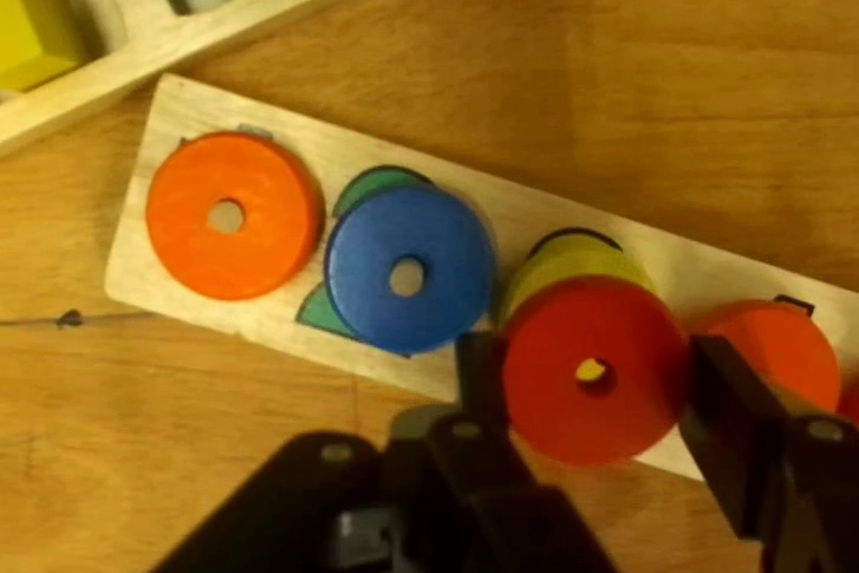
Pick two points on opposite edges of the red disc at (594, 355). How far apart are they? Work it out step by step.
Actual size ≈ 3.5 cm
Edge pixels: (594, 277), (594, 464)
Apparent size = 464 − 277 = 187 px
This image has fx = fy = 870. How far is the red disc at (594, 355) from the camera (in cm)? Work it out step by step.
Distance from the camera = focal length × actual size ÷ apparent size = 870 × 3.5 ÷ 187 = 16.3 cm
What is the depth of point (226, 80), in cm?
20.6
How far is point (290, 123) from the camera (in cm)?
19.9
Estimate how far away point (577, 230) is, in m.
0.204
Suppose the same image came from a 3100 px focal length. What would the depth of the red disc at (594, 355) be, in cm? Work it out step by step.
Distance from the camera = focal length × actual size ÷ apparent size = 3100 × 3.5 ÷ 187 = 58.0 cm
